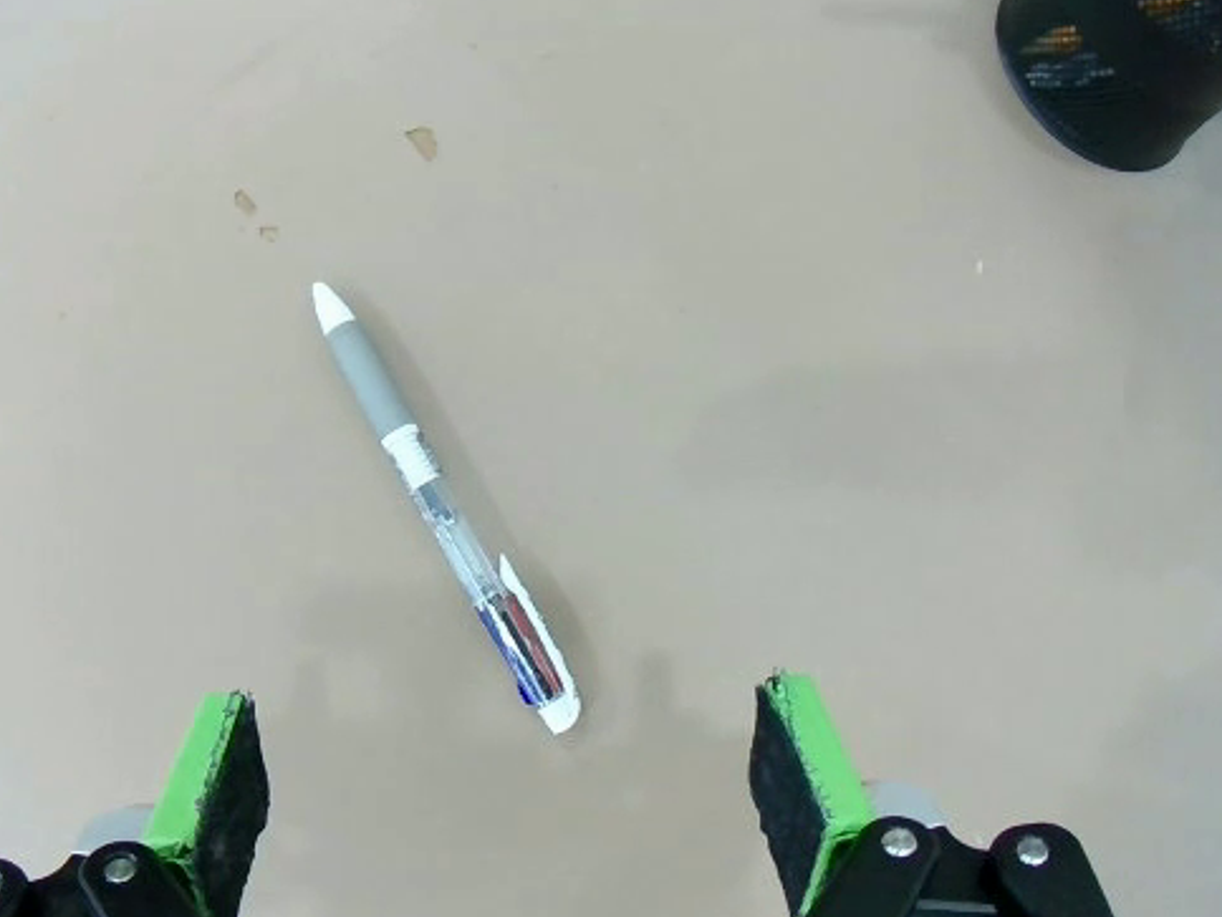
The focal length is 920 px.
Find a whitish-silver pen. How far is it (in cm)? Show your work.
Pixel: (440, 524)
Edges: (324, 284), (569, 725)
Size in pixels = sqrt((569 - 324)^2 + (725 - 284)^2) = 504 px
True size ≈ 13.8 cm
Depth = focal length * true size / size in pixels = 920 * 13.8 / 504 = 25.2 cm
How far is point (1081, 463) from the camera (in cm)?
22.4
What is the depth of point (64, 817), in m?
0.255
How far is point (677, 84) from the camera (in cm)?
25.3
